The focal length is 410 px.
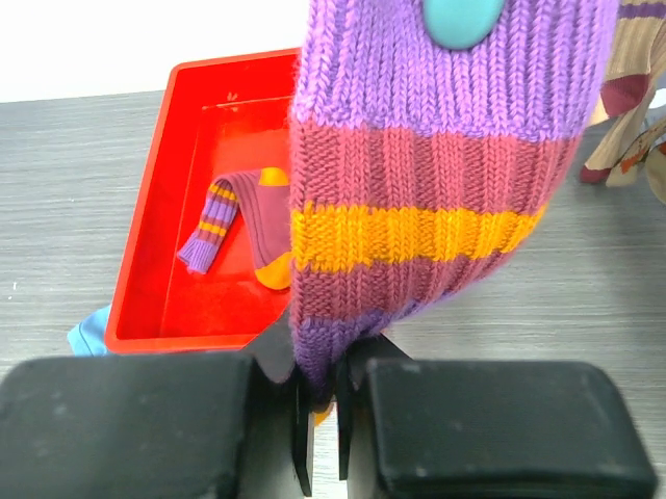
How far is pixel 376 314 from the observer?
0.295ft

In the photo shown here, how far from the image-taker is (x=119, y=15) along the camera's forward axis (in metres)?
0.588

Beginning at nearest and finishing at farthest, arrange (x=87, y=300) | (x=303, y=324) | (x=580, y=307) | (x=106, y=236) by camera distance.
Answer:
1. (x=303, y=324)
2. (x=580, y=307)
3. (x=87, y=300)
4. (x=106, y=236)

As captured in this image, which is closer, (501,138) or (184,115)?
(501,138)

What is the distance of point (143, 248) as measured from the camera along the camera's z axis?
0.484 meters

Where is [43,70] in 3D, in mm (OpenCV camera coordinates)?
(-495, -304, 684)

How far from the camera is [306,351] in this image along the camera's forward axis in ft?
0.288

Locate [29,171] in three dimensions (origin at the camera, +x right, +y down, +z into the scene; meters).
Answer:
(-0.500, -0.128, 0.661)

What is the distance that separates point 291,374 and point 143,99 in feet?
2.512

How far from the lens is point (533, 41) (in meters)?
0.080

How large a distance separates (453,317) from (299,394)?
40.9 cm

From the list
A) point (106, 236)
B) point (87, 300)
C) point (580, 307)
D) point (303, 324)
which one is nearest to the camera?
point (303, 324)

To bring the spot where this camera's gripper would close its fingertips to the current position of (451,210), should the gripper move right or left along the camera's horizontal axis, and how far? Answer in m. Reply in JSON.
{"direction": "right", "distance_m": 0.029}

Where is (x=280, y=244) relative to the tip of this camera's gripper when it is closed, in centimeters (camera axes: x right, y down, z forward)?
(-6.5, -2.3, 36.1)

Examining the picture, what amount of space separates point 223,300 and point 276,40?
39.9cm

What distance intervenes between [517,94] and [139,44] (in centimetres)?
70.5

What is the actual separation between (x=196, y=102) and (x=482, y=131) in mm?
641

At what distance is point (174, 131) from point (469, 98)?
57.5 cm

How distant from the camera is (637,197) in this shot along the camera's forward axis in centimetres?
50.0

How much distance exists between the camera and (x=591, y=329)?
437 mm

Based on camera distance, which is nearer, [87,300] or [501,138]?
[501,138]

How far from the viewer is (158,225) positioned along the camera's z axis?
1.703 feet

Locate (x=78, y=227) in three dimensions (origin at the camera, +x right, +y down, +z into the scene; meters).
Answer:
(-0.376, -0.032, 0.594)

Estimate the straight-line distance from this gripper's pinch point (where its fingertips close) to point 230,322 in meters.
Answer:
0.368

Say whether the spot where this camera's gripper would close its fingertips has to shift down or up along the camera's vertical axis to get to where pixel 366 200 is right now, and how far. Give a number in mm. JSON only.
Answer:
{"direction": "up", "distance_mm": 28}

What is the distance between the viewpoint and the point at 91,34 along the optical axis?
24.43 inches
